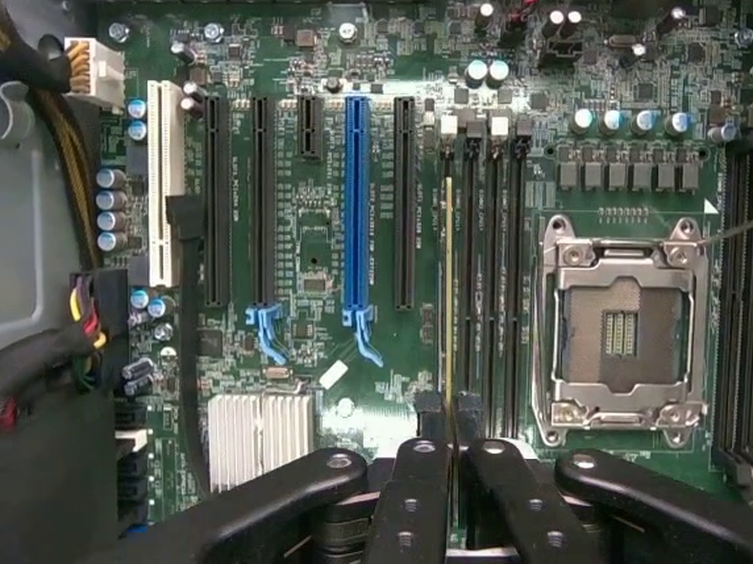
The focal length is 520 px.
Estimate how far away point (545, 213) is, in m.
0.228
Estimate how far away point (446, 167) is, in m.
0.224
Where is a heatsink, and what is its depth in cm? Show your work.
Pixel: (258, 433)
Edge pixels: (208, 443), (313, 443)
Size in the image = 313 − 208 = 105 px
True size ≈ 4.6 cm
Depth = focal length × true size ÷ size in the image = 520 × 4.6 ÷ 105 = 22.8 cm
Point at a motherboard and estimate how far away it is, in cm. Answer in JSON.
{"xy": [464, 203], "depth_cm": 22.6}
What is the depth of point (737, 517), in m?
0.082
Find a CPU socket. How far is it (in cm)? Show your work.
Pixel: (619, 304)
Edge pixels: (617, 429), (621, 240)
Size in the image = √((621 − 617)² + (429 − 240)²) = 189 px
True size ≈ 8.4 cm
Depth = focal length × true size ÷ size in the image = 520 × 8.4 ÷ 189 = 23.1 cm
